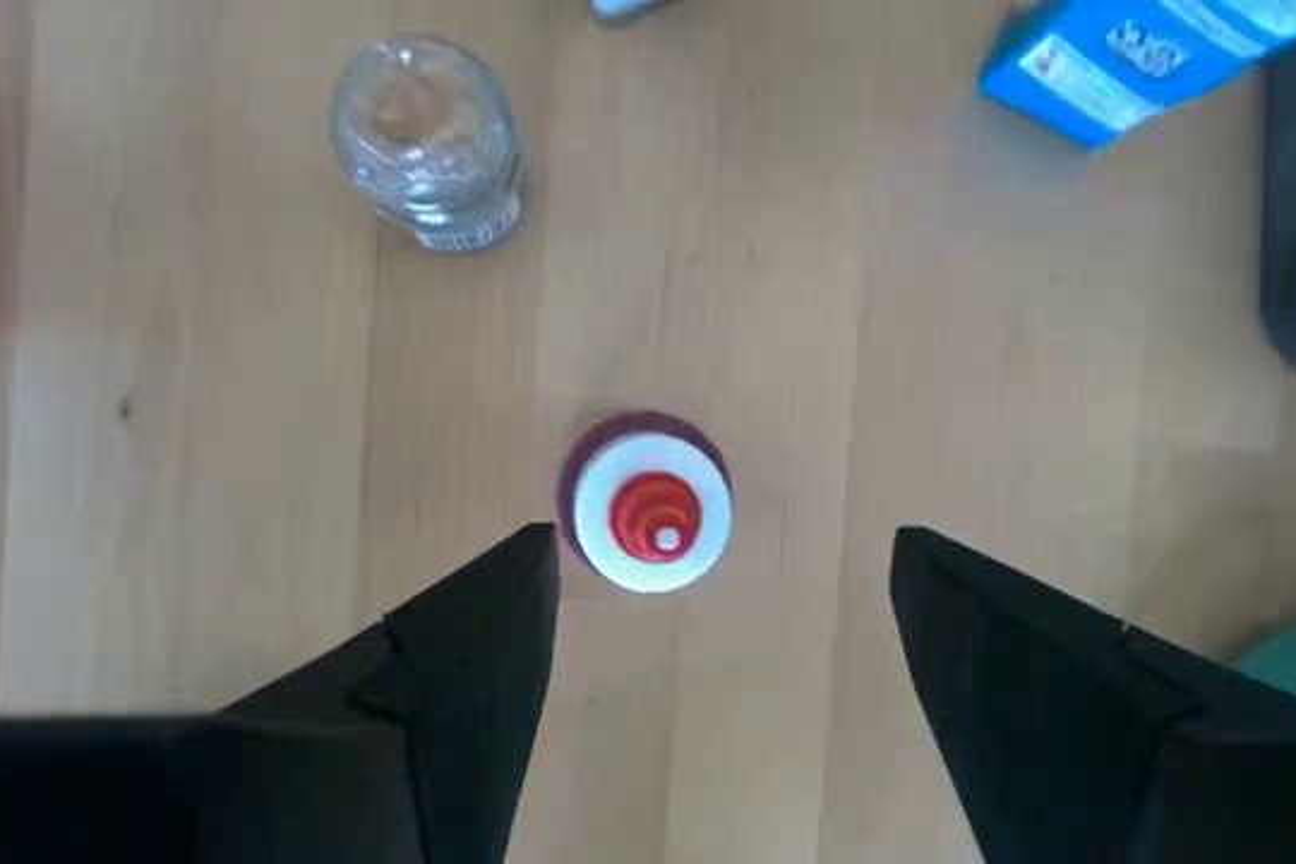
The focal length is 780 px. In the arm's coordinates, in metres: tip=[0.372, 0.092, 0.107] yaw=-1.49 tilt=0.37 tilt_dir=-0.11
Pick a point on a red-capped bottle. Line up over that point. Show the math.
Red-capped bottle: pixel (654, 514)
Where the gripper would land: (717, 539)
Gap right in the picture ≈ -0.011 m
Gap up in the picture ≈ 0.005 m
Picture right, in the arm's axes = (cos(yaw), sin(yaw)) = (cos(-1.49), sin(-1.49)) = (0.081, -0.997)
Picture up, in the arm's axes = (-sin(yaw), cos(yaw)) = (0.997, 0.081)
Move = gap right × picture right + gap up × picture up = -0.011 × (0.081, -0.997) + 0.005 × (0.997, 0.081) = (0.004, 0.011) m
Goal = tip + move = (0.372, 0.092) + (0.004, 0.011) = (0.376, 0.103) m
Distance to move = √(0.004² + 0.011²) = 0.012 m
Already lined up (within 0.02 m)? 0.012 < 0.02, so yes
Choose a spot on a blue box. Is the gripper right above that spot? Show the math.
Blue box: pixel (1146, 58)
Where the gripper would land: (717, 539)
Gap right in the picture ≈ 0.110 m
Gap up in the picture ≈ 0.107 m
Picture right, in the arm's axes = (cos(yaw), sin(yaw)) = (cos(-1.49), sin(-1.49)) = (0.081, -0.997)
Picture up, in the arm's axes = (-sin(yaw), cos(yaw)) = (0.997, 0.081)
Move = gap right × picture right + gap up × picture up = 0.110 × (0.081, -0.997) + 0.107 × (0.997, 0.081) = (0.116, -0.101) m
Goal = tip + move = (0.372, 0.092) + (0.116, -0.101) = (0.488, -0.009) m
Distance to move = √(0.116² + (-0.101)²) = 0.154 m
Lined up (within 0.02 m)? 0.154 ≥ 0.02, so no
